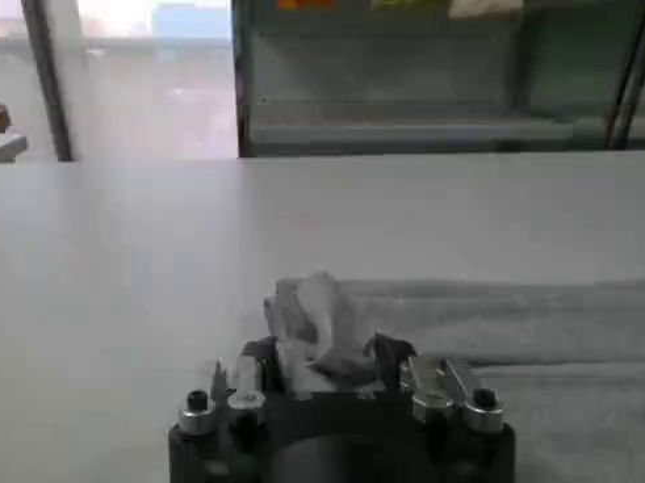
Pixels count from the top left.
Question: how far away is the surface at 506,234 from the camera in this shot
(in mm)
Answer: 382 mm.

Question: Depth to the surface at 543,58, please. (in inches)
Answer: 54.8 in.

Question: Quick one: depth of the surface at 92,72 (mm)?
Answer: 1523 mm.

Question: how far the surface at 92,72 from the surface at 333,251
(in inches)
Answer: 62.0 in.

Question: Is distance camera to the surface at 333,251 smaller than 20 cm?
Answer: No.

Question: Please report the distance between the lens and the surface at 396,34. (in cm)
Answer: 140.1 cm.

